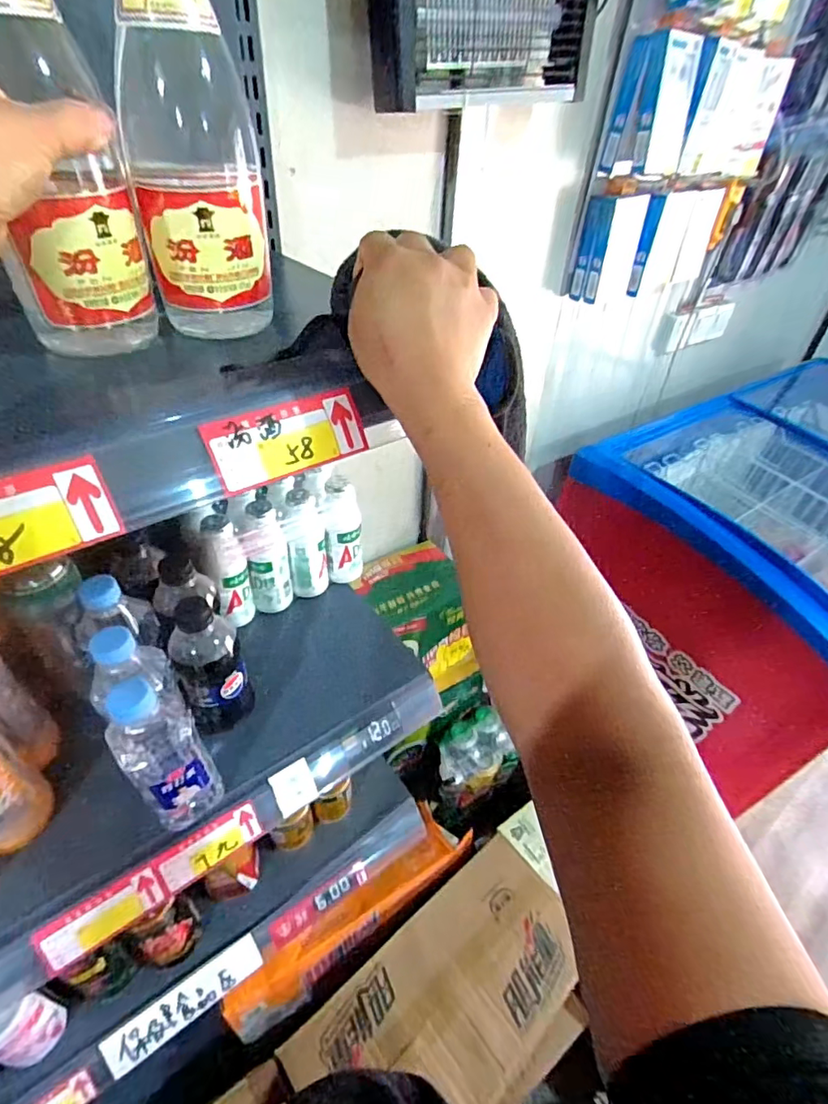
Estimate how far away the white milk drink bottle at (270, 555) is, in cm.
64.3
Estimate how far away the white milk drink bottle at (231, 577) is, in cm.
61.5
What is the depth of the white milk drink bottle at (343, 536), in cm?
67.9
